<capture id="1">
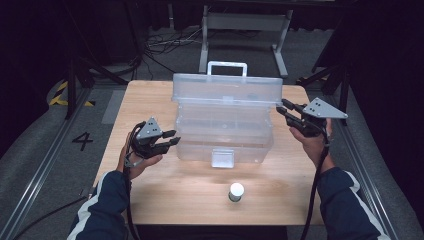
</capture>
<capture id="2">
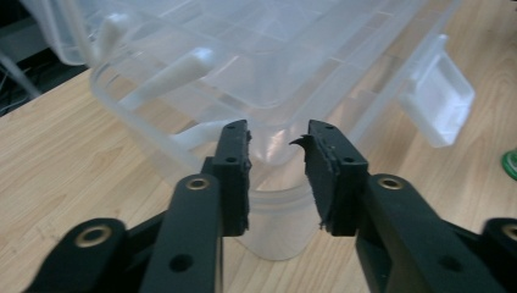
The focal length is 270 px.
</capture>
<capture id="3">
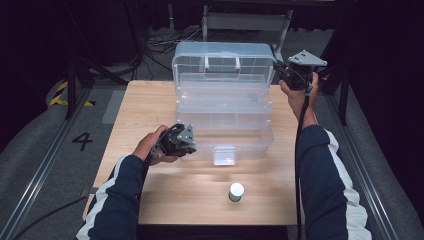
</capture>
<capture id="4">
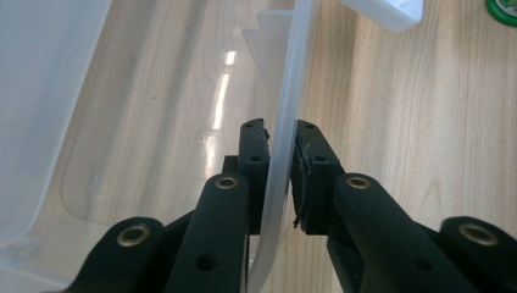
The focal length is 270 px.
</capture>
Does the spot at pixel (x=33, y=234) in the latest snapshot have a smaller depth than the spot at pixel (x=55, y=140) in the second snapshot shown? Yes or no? Yes.
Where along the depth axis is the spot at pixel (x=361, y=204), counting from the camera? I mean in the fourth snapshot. 6.6 cm.
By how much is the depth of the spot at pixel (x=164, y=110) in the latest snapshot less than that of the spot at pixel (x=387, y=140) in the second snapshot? 6.1 cm.
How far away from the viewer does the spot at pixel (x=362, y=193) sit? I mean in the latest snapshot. 7.0 cm.
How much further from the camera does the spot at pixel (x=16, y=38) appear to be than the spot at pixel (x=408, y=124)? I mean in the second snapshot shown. 94.7 cm.
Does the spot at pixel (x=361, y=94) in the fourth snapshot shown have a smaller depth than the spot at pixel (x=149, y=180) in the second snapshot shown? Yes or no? Yes.
